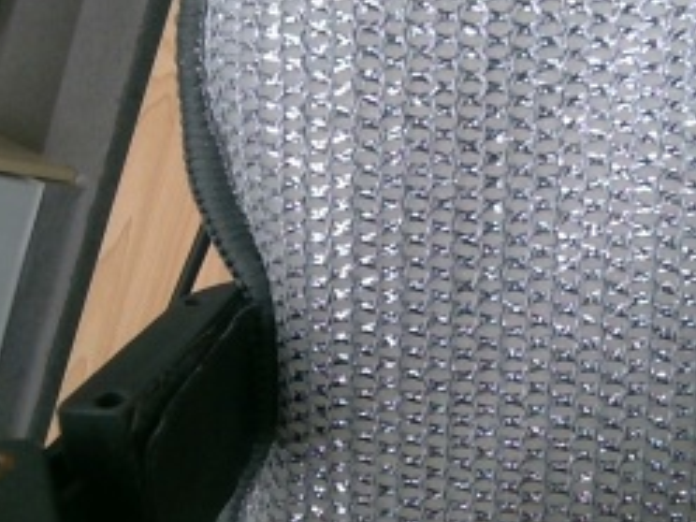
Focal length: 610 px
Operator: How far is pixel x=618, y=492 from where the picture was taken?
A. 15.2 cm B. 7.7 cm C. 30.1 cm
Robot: B. 7.7 cm
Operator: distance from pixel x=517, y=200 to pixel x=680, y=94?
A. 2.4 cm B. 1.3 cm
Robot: A. 2.4 cm
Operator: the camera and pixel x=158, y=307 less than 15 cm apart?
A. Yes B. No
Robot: B. No
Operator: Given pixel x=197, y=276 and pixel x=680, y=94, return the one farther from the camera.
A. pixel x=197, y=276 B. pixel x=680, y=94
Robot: A. pixel x=197, y=276
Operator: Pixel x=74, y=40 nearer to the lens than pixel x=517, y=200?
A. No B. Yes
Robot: A. No
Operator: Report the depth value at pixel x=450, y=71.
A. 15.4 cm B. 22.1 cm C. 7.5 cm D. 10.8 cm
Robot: C. 7.5 cm
